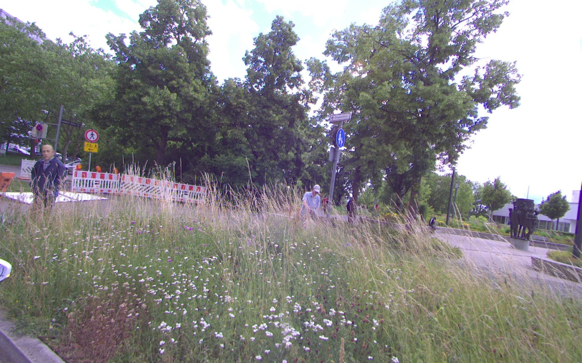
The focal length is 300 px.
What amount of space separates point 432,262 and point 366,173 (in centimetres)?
1187

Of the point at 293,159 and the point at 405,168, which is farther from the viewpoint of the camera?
the point at 293,159

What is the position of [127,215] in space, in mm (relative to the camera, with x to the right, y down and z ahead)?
(-2564, 393, 4648)

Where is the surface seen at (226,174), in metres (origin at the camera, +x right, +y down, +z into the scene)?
(-3.67, -0.80, 16.73)

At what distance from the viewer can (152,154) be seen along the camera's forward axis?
73.8ft

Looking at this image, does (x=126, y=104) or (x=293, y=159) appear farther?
(x=293, y=159)

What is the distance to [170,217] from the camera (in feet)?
16.3

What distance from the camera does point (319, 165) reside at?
43.2 meters

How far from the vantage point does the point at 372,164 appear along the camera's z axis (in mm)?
16093

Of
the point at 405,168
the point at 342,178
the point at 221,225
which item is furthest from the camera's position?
the point at 342,178

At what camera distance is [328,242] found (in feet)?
19.3

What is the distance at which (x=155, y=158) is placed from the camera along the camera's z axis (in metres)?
19.3

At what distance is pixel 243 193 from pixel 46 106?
28350 mm

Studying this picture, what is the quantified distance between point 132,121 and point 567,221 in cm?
6495

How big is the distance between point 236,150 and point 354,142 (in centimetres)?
879

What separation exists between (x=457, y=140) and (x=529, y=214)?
39.5ft

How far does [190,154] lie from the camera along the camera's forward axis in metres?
20.5

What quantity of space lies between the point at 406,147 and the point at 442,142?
3.41 metres

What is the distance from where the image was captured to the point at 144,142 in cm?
1864

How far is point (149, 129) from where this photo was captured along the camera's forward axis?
52.4ft

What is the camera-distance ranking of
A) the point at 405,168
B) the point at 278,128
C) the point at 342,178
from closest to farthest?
1. the point at 405,168
2. the point at 278,128
3. the point at 342,178

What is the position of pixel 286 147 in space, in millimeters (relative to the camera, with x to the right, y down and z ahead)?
(-334, -2535, 18489)

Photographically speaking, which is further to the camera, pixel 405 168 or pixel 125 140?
pixel 125 140
